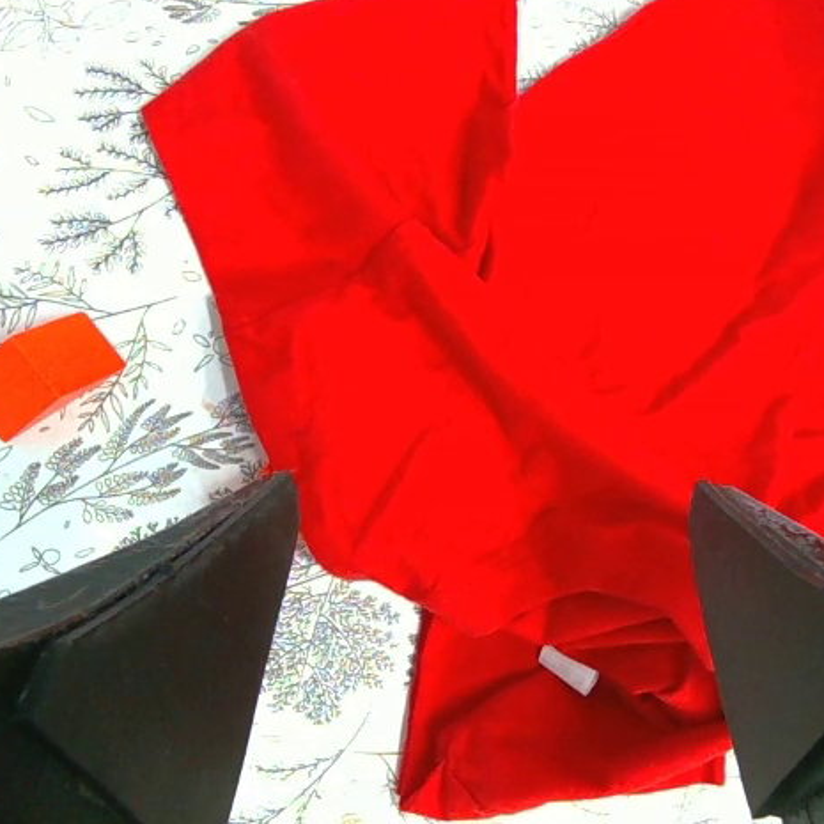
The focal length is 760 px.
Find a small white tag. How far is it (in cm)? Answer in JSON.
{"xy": [580, 677], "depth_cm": 32.3}
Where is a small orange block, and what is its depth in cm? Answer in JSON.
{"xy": [59, 355], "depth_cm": 26.0}
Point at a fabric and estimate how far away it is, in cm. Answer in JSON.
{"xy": [727, 309], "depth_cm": 39.3}
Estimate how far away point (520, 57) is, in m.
0.360
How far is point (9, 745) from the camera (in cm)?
6.3
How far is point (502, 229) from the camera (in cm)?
34.2
